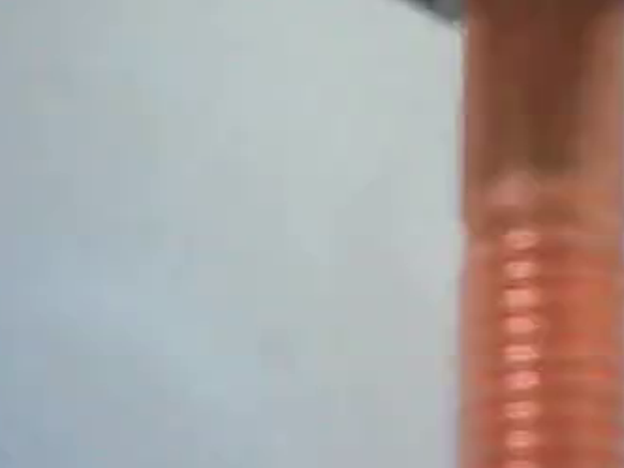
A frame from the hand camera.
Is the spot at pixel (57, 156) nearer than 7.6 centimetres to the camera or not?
Nope.

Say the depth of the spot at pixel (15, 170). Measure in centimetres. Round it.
17 centimetres.

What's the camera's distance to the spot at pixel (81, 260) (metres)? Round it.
0.18 metres.

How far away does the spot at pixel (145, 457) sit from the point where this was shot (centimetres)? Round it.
20 centimetres.

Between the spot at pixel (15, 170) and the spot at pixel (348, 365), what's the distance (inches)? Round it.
3 inches.

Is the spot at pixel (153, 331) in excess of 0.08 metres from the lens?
Yep.

